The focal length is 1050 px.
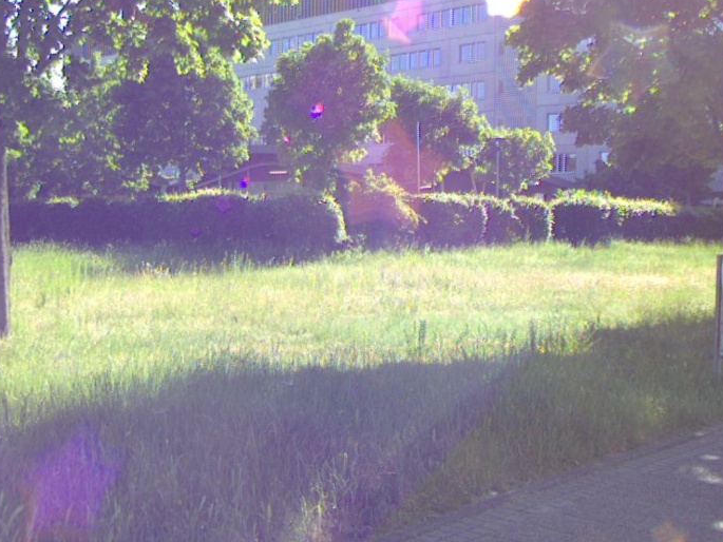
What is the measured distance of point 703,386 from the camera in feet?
30.1

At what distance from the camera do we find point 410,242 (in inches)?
1387

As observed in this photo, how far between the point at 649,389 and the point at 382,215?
27.5 m

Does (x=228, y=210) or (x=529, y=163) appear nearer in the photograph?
(x=228, y=210)

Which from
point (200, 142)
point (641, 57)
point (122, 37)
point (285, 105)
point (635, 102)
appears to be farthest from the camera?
point (200, 142)

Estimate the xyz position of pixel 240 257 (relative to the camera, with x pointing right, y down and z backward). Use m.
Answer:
(-3.23, -0.33, -27.64)

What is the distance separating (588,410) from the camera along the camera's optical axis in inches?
289

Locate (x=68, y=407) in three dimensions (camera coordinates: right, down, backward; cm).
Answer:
(-184, 84, -643)

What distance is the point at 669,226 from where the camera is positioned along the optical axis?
52.4 m

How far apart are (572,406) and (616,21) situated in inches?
312

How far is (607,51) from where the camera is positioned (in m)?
14.4

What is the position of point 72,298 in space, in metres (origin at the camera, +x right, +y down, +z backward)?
(-4.91, 0.46, -17.34)

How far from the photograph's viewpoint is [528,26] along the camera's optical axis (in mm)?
14787

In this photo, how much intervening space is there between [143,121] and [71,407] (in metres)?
35.3

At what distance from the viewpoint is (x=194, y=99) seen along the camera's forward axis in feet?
131

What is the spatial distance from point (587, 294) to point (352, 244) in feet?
40.1

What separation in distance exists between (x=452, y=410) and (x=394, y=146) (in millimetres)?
35700

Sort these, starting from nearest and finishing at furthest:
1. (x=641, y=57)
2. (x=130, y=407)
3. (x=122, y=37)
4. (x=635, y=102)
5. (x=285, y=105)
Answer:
(x=130, y=407), (x=122, y=37), (x=641, y=57), (x=635, y=102), (x=285, y=105)

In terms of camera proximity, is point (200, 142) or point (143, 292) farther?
point (200, 142)

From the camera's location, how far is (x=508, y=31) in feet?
48.4

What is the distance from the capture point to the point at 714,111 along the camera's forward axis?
13630 millimetres

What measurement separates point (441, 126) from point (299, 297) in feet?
82.6

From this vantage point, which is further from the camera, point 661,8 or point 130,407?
point 661,8
